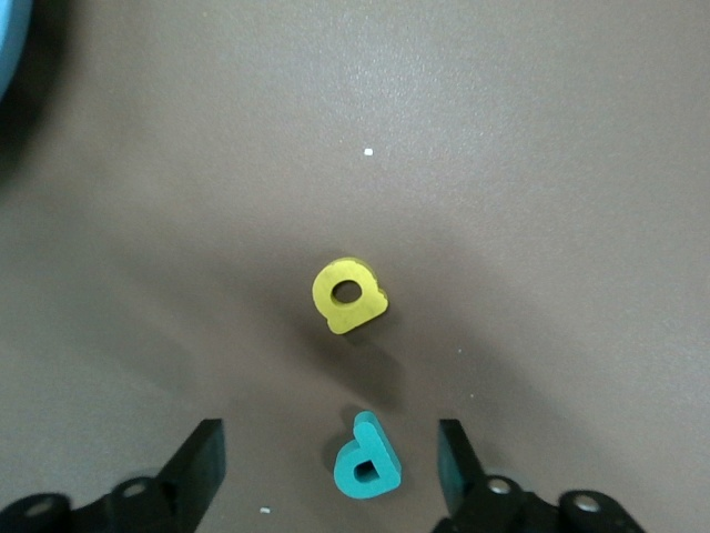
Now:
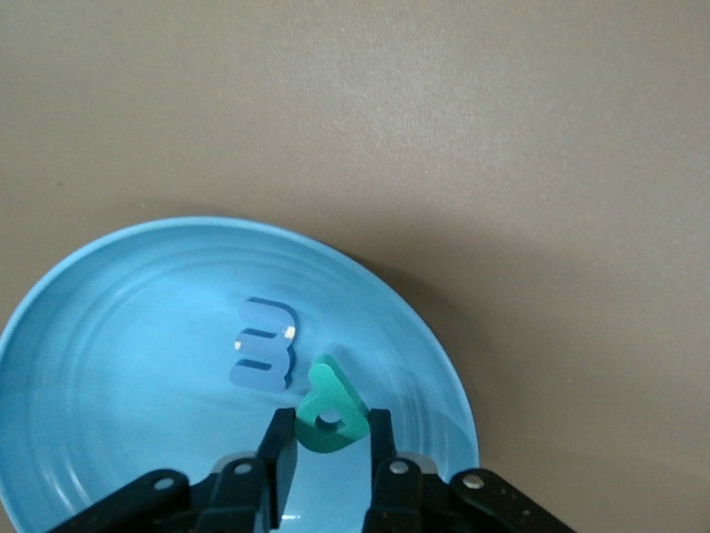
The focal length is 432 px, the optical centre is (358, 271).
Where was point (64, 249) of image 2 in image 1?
out of view
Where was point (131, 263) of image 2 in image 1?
out of view
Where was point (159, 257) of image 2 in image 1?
out of view
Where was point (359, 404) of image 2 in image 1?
moved
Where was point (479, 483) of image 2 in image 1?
on the gripper
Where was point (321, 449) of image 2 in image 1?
moved
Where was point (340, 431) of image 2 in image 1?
moved
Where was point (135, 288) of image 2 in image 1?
out of view
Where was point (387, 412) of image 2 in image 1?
on the gripper
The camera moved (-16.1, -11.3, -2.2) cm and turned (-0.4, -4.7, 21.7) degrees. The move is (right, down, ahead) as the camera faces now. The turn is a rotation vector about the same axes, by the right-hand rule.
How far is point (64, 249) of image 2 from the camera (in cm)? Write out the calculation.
In image 1: out of view, so can't triangulate
Depth ≈ 18.2 cm
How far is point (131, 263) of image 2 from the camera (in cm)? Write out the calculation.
In image 1: out of view, so can't triangulate
Depth ≈ 16.4 cm
